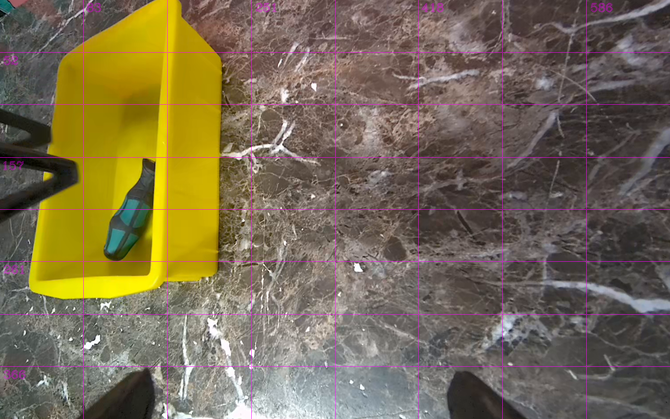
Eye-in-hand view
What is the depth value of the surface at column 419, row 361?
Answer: 20.9 centimeters
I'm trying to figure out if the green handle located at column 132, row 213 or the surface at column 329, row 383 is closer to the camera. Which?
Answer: the surface at column 329, row 383
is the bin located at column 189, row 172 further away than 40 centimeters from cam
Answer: no
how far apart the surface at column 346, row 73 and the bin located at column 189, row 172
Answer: 15.9 centimeters
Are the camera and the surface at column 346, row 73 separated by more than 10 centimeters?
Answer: yes
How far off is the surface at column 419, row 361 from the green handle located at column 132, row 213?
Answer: 28.0 centimeters
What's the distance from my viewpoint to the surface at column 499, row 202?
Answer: 21.2 centimeters
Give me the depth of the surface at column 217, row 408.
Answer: 24.8 centimeters
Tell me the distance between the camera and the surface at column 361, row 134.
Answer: 25.2 centimeters
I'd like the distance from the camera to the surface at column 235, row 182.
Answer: 28.3 centimeters
